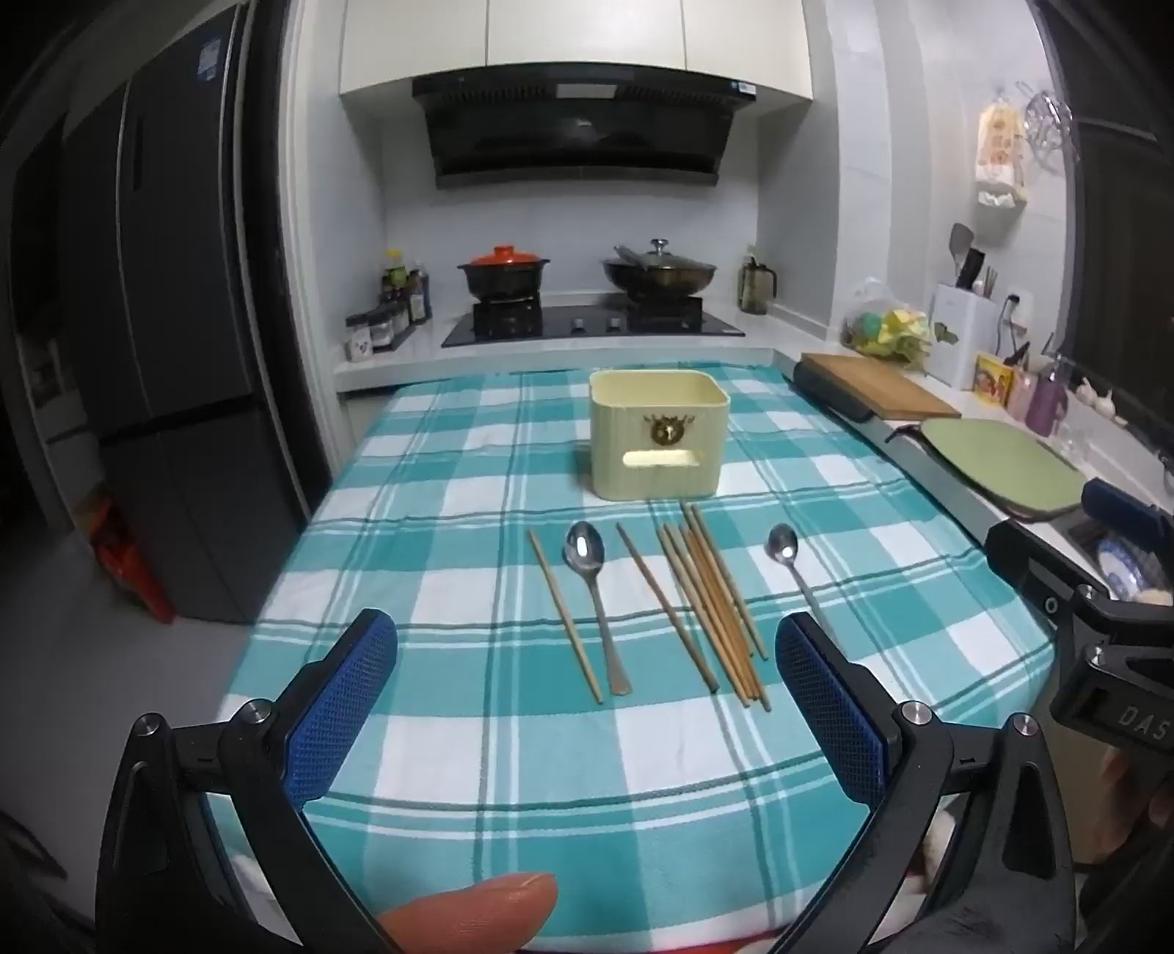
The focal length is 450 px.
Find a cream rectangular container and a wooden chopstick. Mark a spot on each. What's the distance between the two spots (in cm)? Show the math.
Cream rectangular container: at (658, 425), depth ≈ 49.1 cm
Wooden chopstick: at (536, 544), depth ≈ 47.4 cm
Gap across the image ≈ 18.4 cm
Depth gap = 49.1 − 47.4 = 1.7 cm
Straight-line distance = √(gap across the image² + depth gap²) = √(18.4² + 1.7²) = 18.5 cm
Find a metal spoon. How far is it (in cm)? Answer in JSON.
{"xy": [585, 544], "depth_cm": 44.6}
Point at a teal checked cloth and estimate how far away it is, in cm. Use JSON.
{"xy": [687, 816], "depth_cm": 22.6}
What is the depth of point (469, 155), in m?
1.001
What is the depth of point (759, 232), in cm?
129.5
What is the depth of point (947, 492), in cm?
47.3
